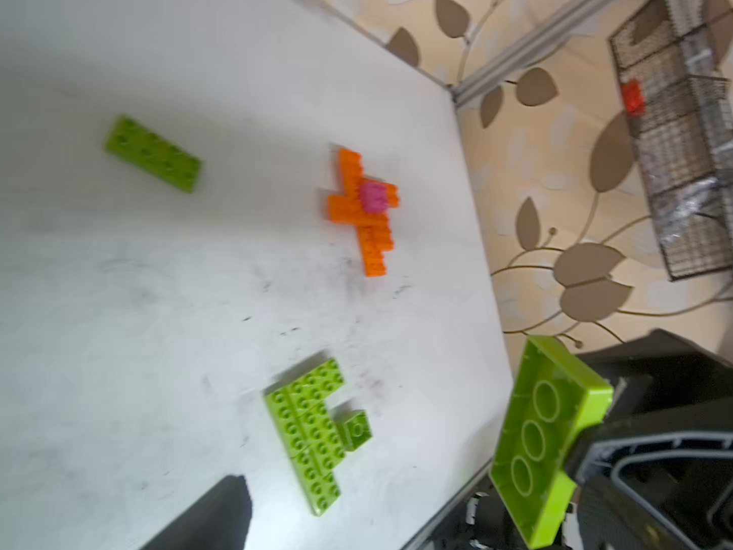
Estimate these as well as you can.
Looking from the camera, should the label 'the orange cross near (347,212) is on the left of the lime green plastic brick near (560,396)' be rejected? no
In a camera frame with z pointing forward, is the z-offset from the lime green plastic brick near (560,396) to the orange cross near (347,212) positive or negative? positive
For the lime green plastic brick near (560,396) and the orange cross near (347,212) to be equally far from the camera by moving only the lime green plastic brick near (560,396), should the lime green plastic brick near (560,396) go away from the camera or toward the camera? away from the camera
In a NumPy image array indexed as img[row, col] with row 0 at the top, is the row index of the lime green plastic brick near (560,396) smaller than that of the orange cross near (347,212)? no
Taking max over x of the image's centre point and the lime green plastic brick near (560,396), which would be picked, the object or the centre? the object
